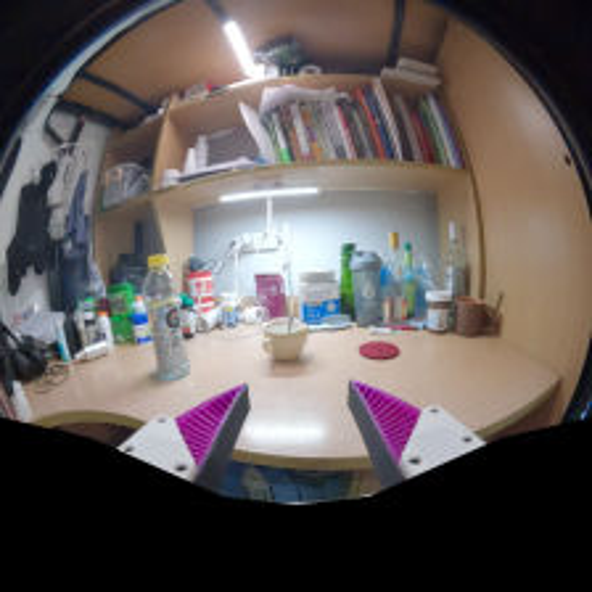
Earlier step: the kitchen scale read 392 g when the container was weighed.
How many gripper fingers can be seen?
There are two gripper fingers.
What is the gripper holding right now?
The gripper isn't holding anything.
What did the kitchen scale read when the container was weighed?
392 g
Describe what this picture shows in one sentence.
An open gripper faces a wooden desk with a cup, bottles and other items on it, beneath a shelf full of books.
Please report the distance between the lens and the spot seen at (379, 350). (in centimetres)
48.5 cm
